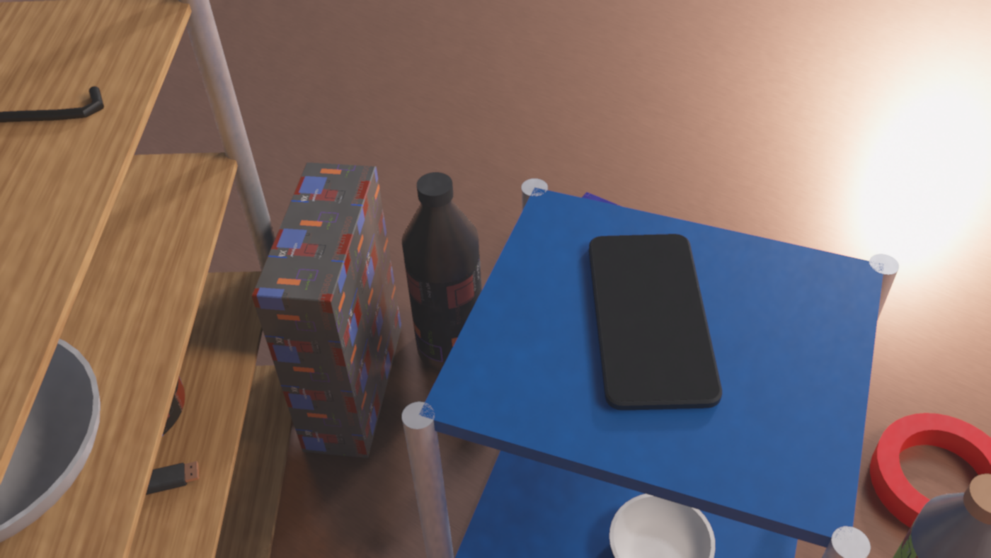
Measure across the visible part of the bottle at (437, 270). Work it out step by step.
Actual size ~ 6.5 cm
Endpoints: (406, 275), (480, 265)
Apparent size = sqrt((480 - 406)**2 + (275 - 265)**2) = 75 px
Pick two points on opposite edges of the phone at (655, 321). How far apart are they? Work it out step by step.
Actual size ~ 7.2 cm
Endpoints: (597, 328), (706, 316)
Apparent size = sqrt((706 - 597)**2 + (328 - 316)**2) = 110 px
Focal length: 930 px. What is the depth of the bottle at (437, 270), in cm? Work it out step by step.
Distance from the camera = focal length * actual size / apparent size = 930 * 6.5 / 75 = 80.6 cm
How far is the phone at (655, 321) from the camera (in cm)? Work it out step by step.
Distance from the camera = focal length * actual size / apparent size = 930 * 7.2 / 110 = 60.9 cm
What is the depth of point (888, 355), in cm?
89.9
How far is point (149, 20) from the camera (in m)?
0.599
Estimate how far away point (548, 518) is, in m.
0.778
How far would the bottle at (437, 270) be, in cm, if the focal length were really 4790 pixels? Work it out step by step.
Distance from the camera = focal length * actual size / apparent size = 4790 * 6.5 / 75 = 415.1 cm
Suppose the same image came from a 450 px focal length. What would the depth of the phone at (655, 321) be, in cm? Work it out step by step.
Distance from the camera = focal length * actual size / apparent size = 450 * 7.2 / 110 = 29.5 cm
